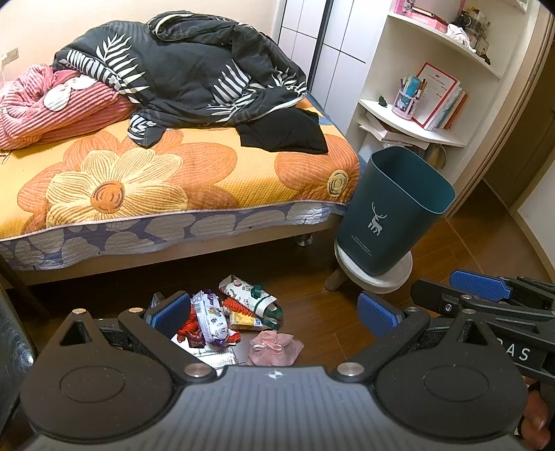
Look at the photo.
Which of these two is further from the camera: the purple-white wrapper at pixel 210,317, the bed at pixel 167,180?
purple-white wrapper

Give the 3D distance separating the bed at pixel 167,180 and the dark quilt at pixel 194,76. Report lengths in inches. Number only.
13.0

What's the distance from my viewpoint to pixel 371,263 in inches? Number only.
26.8

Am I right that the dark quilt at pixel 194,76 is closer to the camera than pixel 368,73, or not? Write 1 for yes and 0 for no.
1

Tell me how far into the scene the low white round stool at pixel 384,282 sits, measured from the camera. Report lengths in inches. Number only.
27.1

